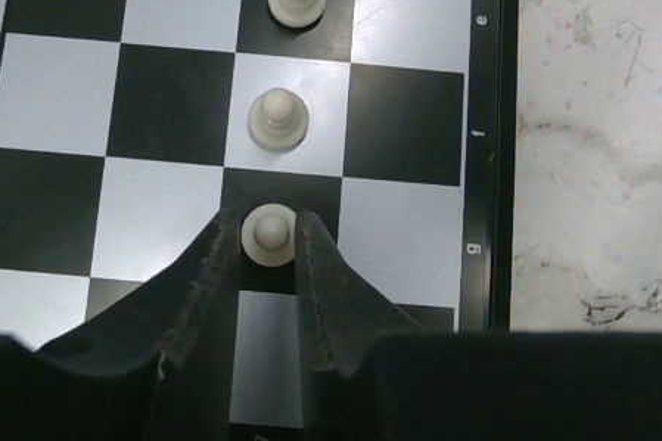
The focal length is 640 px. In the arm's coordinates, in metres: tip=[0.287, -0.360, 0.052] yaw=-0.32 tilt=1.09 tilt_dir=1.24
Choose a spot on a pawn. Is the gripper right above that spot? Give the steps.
Pawn: at (267, 235)
Going straight down, the gripper lands at: (267, 230)
Offset right in the picture ≈ -0.001 m
Offset up in the picture ≈ -0.001 m
Picture right, in the arm's axes = (cos(yaw), sin(yaw)) = (cos(-0.32), sin(-0.32)) = (0.949, -0.315)
Picture up, in the arm's axes = (-sin(yaw), cos(yaw)) = (0.315, 0.949)
Move = offset right × picture right + offset up × picture up = -0.001 × (0.949, -0.315) + (-0.001) × (0.315, 0.949) = (-0.001, -0.001) m
Target = tip + move = (0.287, -0.360) + (-0.001, -0.001) = (0.286, -0.361) m
Distance to move = √((-0.001)² + (-0.001)²) = 0.001 m
Lined up (within 0.02 m)? 0.001 < 0.02, so yes
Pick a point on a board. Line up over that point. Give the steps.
Board: at (34, 5)
Going straight down, the gripper lands at: (267, 230)
Offset right in the picture ≈ -0.065 m
Offset up in the picture ≈ 0.063 m
Picture right, in the arm's axes = (cos(yaw), sin(yaw)) = (cos(-0.32), sin(-0.32)) = (0.949, -0.315)
Picture up, in the arm's axes = (-sin(yaw), cos(yaw)) = (0.315, 0.949)
Move = offset right × picture right + offset up × picture up = -0.065 × (0.949, -0.315) + 0.063 × (0.315, 0.949) = (-0.042, 0.080) m
Target = tip + move = (0.287, -0.360) + (-0.042, 0.080) = (0.245, -0.280) m
Distance to move = √((-0.042)² + 0.080²) = 0.090 m
Lined up to begin with (within 0.02 m)? 0.090 ≥ 0.02, so no
